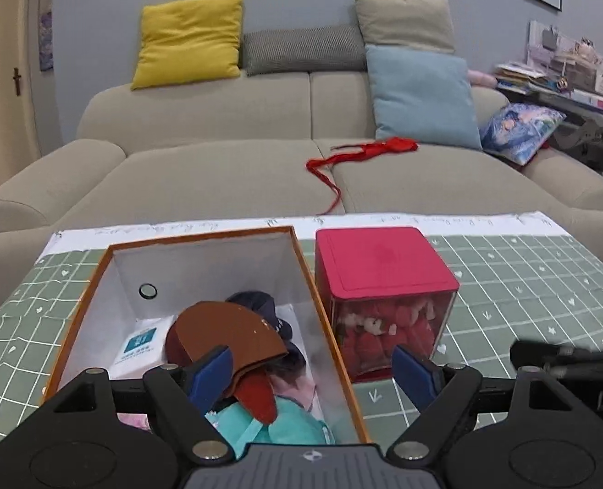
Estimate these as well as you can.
More than 300 centimeters between the camera and pixel (183, 27)? Answer yes or no.
=> No
From the camera, how far is pixel (143, 64) (cm)? Just the number.
=> 114.5
Between pixel (142, 297) and pixel (482, 269), what's closest to the camera?
=> pixel (142, 297)
Where along the depth axis is pixel (109, 174), counting from the camera (cm)? Just the number.
=> 97.9
